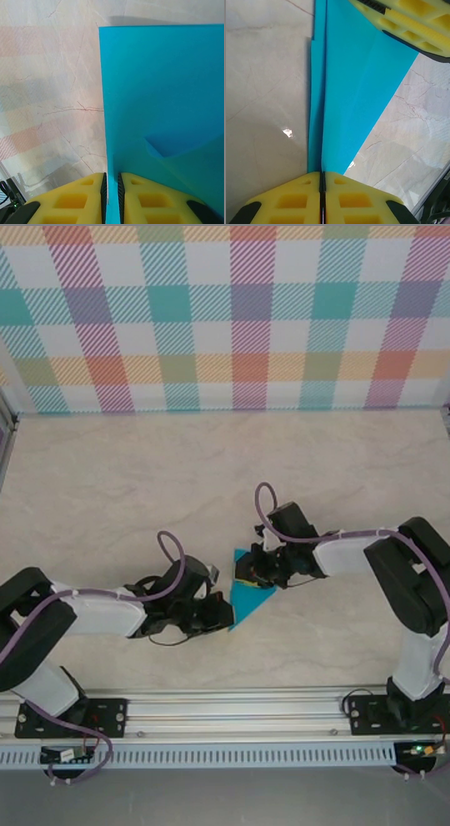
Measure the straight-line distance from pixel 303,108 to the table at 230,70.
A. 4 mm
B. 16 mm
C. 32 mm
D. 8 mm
C

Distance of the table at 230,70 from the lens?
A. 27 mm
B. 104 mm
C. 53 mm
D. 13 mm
C

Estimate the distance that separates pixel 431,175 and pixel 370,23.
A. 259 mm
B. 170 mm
A

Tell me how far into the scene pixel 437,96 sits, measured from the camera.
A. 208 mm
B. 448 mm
A

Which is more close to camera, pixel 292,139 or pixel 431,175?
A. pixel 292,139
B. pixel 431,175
A

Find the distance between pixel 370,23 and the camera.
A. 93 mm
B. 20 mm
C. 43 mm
A

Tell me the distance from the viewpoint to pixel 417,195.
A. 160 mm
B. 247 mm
B

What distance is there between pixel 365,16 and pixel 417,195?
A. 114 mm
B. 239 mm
B

